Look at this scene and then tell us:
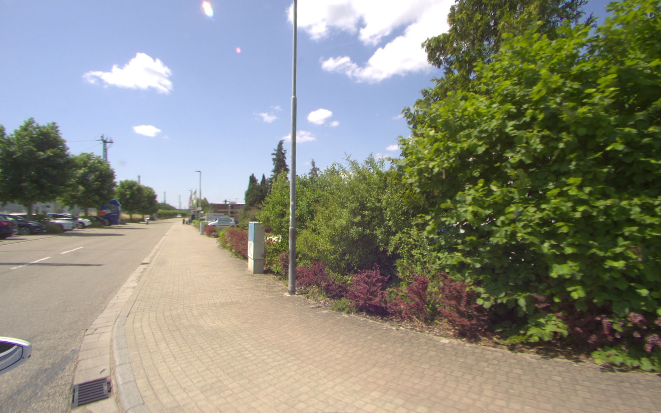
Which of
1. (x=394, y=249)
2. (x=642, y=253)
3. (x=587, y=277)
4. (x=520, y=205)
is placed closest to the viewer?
(x=642, y=253)

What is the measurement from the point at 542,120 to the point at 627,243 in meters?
1.38

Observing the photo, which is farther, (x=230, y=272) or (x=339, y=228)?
(x=230, y=272)

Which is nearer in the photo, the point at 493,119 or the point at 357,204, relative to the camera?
the point at 493,119

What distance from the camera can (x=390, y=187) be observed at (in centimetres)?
632

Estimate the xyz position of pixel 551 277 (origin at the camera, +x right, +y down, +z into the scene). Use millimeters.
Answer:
(2506, 709, 3851)

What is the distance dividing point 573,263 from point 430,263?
213 centimetres

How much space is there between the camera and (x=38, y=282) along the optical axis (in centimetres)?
772

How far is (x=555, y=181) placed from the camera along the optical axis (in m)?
3.62

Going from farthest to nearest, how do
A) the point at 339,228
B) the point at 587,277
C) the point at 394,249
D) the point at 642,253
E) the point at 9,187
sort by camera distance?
the point at 9,187
the point at 339,228
the point at 394,249
the point at 587,277
the point at 642,253

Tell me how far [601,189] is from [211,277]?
8.02 metres

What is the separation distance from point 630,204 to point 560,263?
79cm

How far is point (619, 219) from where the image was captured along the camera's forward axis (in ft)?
10.6

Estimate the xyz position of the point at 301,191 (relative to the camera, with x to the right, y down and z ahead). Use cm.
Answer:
(-81, -54, 910)

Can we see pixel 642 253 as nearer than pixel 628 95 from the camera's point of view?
Yes

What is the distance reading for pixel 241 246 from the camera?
41.8 feet

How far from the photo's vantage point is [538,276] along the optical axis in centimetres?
388

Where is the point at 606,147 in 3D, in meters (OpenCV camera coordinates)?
(2.91, -0.66, 3.57)

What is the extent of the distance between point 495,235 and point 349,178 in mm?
2456

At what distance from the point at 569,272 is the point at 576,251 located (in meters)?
0.21

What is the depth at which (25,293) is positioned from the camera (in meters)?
6.66

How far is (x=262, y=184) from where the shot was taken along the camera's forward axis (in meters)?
31.5

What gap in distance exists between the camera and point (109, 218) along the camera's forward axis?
4801cm
